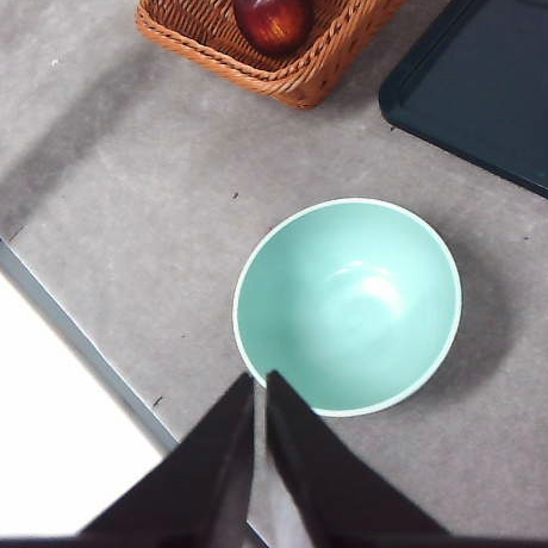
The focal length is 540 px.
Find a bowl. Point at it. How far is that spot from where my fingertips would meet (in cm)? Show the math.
Where the fingertips would meet: pixel (261, 389), depth ~ 12.3 cm
Bowl: pixel (348, 304), depth ~ 33.5 cm
Forward = object depth - fingertip depth = 33.5 - 12.3 = 21.2 cm
Right of the fingertips ~ 5.6 cm
Down from the fingertips ~ -0.2 cm
Distance = sqrt(forward**2 + right**2 + down**2) = sqrt(21.2**2 + 5.6**2 + (-0.2)**2) = 21.9 cm
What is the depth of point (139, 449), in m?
0.35
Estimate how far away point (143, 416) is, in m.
0.36
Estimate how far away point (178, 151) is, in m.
0.44
